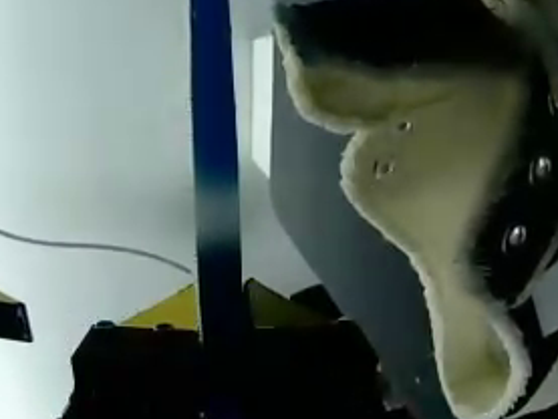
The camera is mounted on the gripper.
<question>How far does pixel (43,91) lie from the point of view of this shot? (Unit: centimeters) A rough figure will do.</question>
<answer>Roughly 135 cm.</answer>
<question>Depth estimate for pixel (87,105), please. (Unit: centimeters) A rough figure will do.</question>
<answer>I'd estimate 141 cm.</answer>
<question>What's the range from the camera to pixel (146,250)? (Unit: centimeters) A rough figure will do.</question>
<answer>Its depth is about 166 cm.</answer>
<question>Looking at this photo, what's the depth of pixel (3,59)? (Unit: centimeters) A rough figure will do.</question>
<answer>Close to 126 cm.</answer>
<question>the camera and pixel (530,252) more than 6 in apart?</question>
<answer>no</answer>
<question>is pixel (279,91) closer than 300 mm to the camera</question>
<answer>no</answer>
